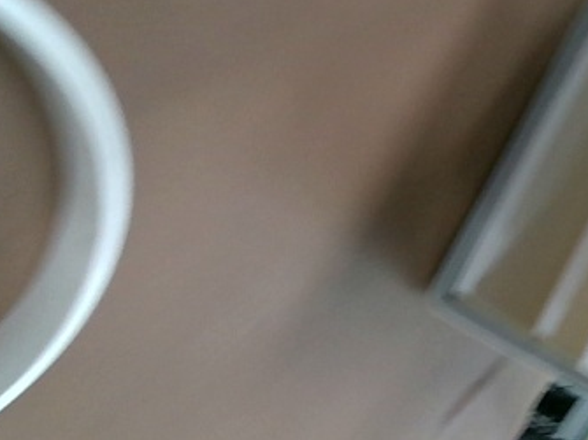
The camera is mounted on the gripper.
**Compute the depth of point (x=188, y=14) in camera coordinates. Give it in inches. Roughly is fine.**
10 inches

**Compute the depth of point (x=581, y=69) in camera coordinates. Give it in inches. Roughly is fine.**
19 inches

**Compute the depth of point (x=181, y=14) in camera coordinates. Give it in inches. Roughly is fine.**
10 inches

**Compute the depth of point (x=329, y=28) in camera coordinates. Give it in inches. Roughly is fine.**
12 inches

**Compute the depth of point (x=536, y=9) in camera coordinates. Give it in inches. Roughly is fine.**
17 inches

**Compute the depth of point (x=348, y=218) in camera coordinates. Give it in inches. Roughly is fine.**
15 inches

